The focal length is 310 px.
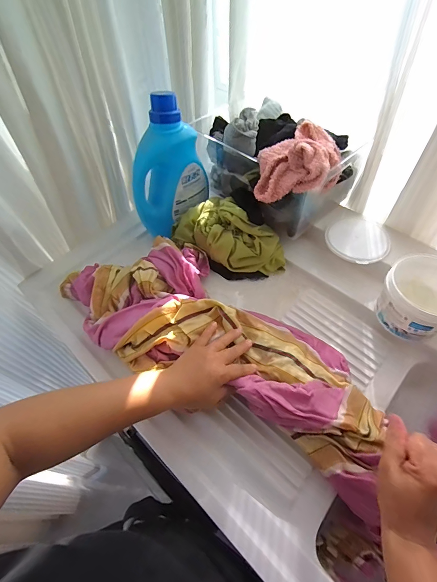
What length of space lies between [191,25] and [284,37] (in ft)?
0.689

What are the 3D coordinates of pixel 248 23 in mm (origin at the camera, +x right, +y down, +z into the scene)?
(62, -547, 633)

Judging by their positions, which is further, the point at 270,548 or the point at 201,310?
the point at 201,310

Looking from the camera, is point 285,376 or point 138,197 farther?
point 138,197

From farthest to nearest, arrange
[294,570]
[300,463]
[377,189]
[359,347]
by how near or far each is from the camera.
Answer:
[377,189] → [359,347] → [300,463] → [294,570]

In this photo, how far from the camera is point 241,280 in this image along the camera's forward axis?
2.198 feet

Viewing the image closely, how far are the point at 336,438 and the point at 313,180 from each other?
0.396 m

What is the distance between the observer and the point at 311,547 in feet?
1.314

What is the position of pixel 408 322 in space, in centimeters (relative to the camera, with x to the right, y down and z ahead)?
(31.1, 5.2, 50.8)

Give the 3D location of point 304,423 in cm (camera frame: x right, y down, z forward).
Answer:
(11.7, 17.9, 41.7)

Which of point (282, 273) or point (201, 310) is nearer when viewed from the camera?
point (201, 310)

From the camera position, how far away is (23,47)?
1.487 feet

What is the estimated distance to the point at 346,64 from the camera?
0.733 metres

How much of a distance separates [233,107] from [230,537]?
851mm

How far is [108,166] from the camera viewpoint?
2.241 feet

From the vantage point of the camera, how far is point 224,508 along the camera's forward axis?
0.422 metres

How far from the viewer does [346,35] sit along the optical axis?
2.265ft

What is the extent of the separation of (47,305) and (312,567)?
0.670 m

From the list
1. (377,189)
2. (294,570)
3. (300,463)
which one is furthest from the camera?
(377,189)

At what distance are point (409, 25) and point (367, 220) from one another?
35.3 cm

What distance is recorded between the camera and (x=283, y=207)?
25.55 inches

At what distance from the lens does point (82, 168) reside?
0.676 metres

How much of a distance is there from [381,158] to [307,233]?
19.6cm
